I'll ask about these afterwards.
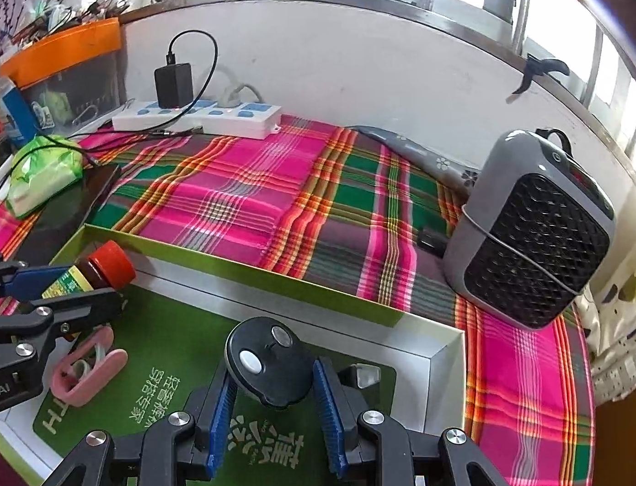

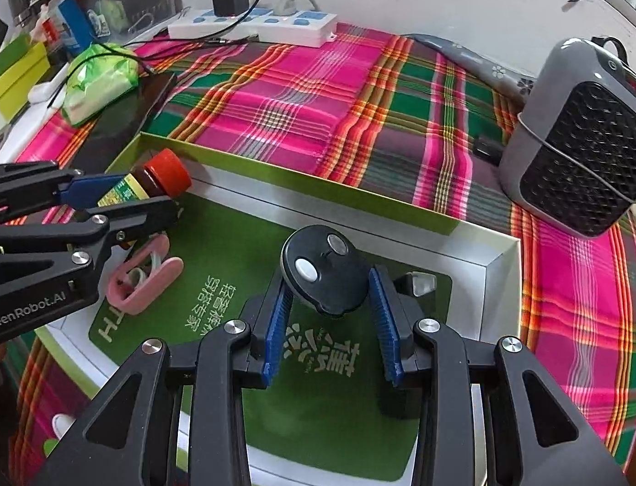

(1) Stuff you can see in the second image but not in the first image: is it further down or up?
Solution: Down
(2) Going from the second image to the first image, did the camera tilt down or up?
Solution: Up
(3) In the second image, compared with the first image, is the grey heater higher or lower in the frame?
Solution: Higher
